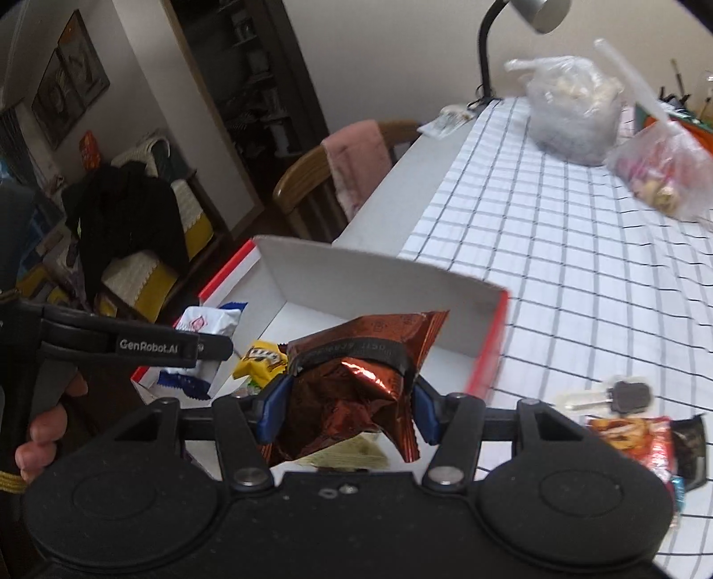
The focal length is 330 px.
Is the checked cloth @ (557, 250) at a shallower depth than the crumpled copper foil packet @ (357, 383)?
no
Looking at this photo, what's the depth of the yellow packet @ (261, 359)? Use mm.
The depth is 319 millimetres.
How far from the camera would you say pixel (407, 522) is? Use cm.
4.5 centimetres, roughly.
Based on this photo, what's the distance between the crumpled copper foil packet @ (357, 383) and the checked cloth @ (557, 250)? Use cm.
That's roughly 37.9 centimetres.
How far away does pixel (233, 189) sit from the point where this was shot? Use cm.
Estimated at 198.2 centimetres.
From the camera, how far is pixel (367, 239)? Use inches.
It's about 18.9 inches away.
